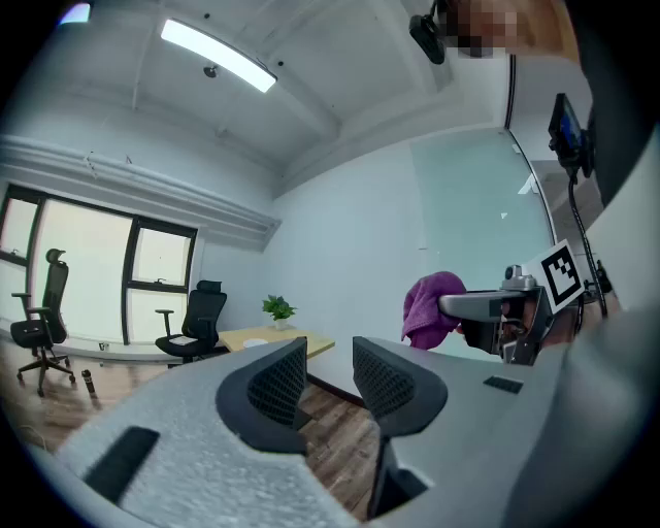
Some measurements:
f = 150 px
In the comparison between the cloth seen at (427, 307) and the spot at (211, 167), the closer to the camera is the cloth seen at (427, 307).
Between the spot at (310, 234) and the spot at (282, 187), the one more in the foreground is the spot at (310, 234).
The camera sees the spot at (348, 155) at a depth of 1.85m.
The distance from the camera to the spot at (320, 272) is 1.66m.
